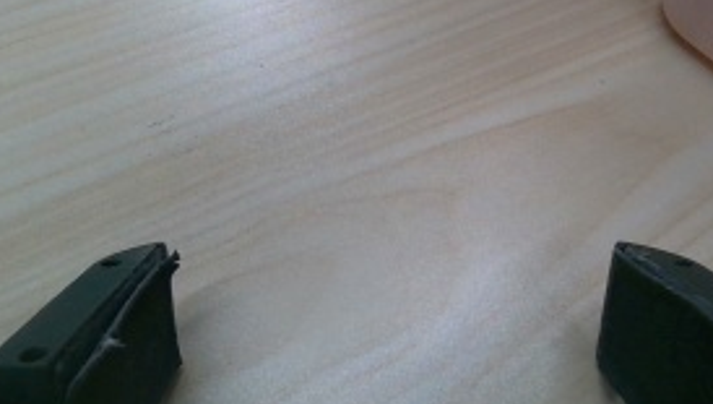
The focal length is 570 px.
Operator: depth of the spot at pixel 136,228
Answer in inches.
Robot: Around 5 in
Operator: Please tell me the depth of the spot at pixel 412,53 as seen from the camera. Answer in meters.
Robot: Around 0.15 m
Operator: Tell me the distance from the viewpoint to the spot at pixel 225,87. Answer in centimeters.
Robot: Around 14 cm
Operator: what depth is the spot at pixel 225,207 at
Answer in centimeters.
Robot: Around 12 cm
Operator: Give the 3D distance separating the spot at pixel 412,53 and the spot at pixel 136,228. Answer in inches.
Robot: Around 3 in
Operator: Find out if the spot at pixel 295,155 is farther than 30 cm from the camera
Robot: No
